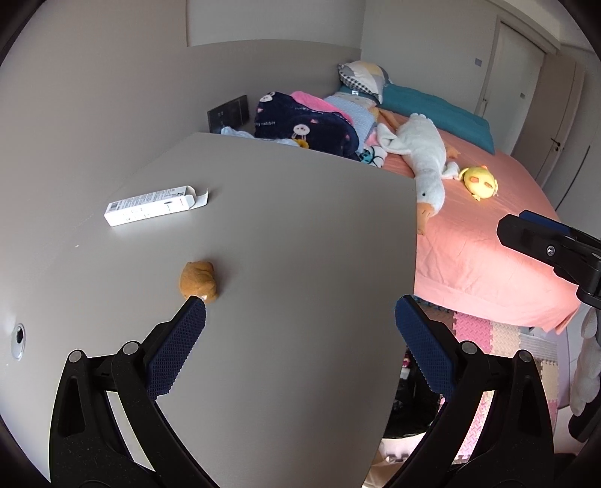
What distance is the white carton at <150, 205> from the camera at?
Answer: 26.4 cm
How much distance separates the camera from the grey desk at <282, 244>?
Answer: 26.3 cm
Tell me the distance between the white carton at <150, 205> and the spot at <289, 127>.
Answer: 43.4 cm
